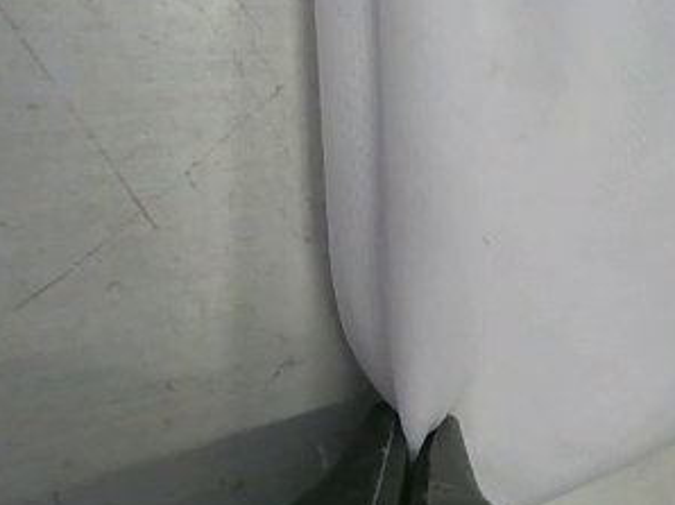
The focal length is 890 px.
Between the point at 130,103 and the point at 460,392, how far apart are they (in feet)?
0.247

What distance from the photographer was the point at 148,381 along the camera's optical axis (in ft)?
0.392

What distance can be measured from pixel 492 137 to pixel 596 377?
62 mm

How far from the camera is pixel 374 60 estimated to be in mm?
132

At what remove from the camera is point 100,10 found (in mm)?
109

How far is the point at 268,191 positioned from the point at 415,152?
0.025 metres

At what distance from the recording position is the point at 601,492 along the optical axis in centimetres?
19.9

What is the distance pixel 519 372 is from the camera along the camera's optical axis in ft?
0.548

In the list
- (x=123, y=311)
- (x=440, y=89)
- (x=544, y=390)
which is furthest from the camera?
(x=544, y=390)

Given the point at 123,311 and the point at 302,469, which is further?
the point at 302,469

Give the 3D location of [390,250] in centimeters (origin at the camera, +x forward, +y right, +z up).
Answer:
(13.6, 0.8, 0.0)

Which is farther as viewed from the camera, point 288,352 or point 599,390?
point 599,390

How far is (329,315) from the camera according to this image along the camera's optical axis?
13.8 cm

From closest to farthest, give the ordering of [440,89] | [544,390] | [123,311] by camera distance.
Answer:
[123,311] < [440,89] < [544,390]

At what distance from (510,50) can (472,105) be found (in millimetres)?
15

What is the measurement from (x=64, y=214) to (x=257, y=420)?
42mm

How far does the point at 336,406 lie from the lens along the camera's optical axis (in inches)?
5.58

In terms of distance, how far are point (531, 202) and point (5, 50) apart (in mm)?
94

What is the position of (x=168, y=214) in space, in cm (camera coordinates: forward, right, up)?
(11.8, -2.1, 0.5)

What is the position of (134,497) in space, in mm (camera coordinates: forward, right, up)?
(121, -27, -33)

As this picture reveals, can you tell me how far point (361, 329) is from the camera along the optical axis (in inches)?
5.44

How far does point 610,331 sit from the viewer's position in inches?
7.24

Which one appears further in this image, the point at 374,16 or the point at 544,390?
the point at 544,390
